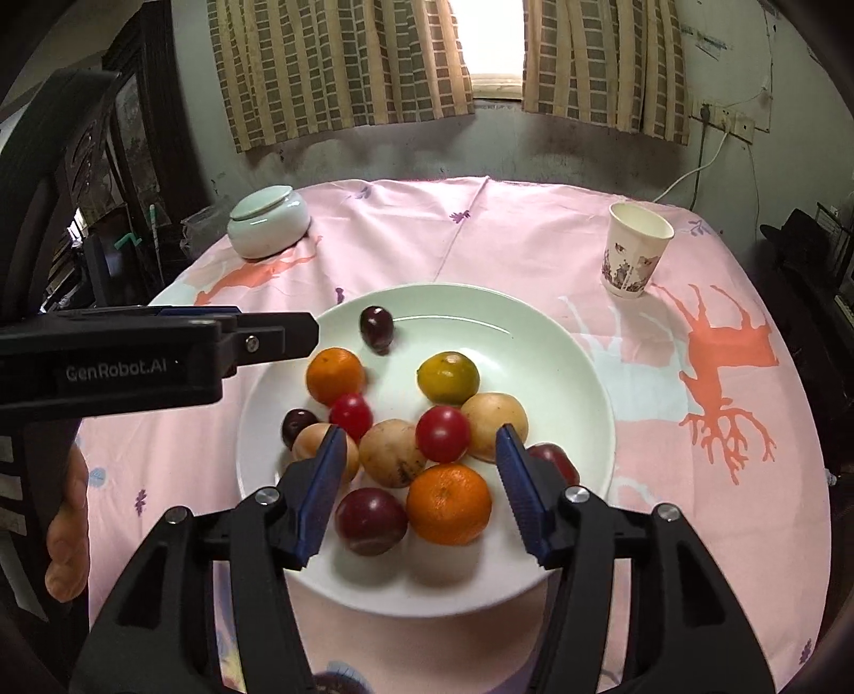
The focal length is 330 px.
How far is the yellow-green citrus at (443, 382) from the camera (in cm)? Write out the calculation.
Physical size ≈ 3.8 cm
Edges: (426, 396), (471, 360)
Size in the image = √((471 - 426)² + (396 - 360)²) = 58 px
Depth = focal length × physical size / size in the image = 330 × 3.8 / 58 = 21.6 cm
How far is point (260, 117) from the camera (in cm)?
82.4
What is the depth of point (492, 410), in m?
0.191
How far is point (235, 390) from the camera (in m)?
0.273
